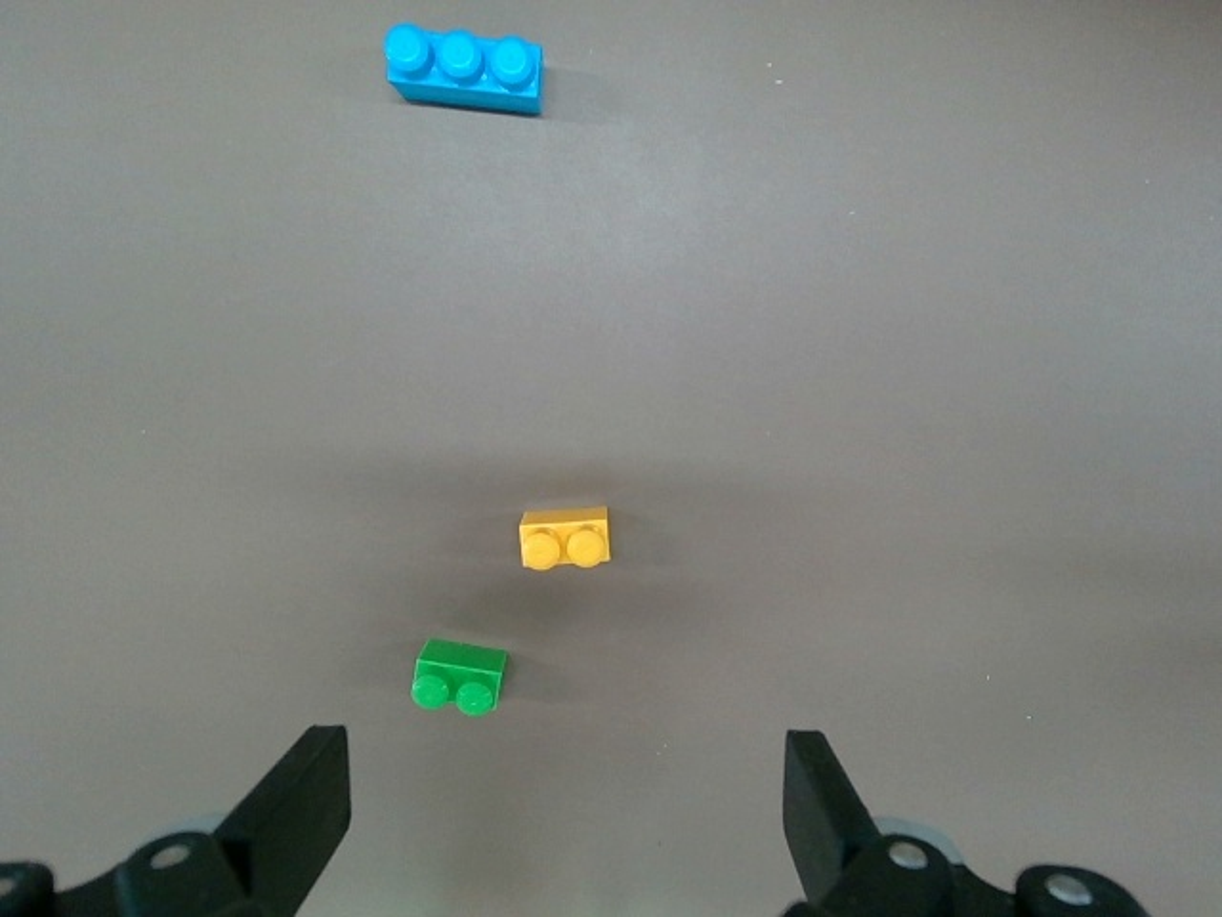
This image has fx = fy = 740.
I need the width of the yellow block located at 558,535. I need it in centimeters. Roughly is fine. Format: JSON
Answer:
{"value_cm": 4}
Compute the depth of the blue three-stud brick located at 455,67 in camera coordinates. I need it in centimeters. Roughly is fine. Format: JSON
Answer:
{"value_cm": 45}
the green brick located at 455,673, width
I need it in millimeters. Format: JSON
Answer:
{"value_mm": 63}
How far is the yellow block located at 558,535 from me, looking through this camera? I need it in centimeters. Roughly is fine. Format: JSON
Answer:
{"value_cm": 51}
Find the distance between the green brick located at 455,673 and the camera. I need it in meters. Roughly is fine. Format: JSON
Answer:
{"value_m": 0.53}
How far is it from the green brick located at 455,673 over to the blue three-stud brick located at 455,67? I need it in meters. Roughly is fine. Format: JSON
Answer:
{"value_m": 0.40}
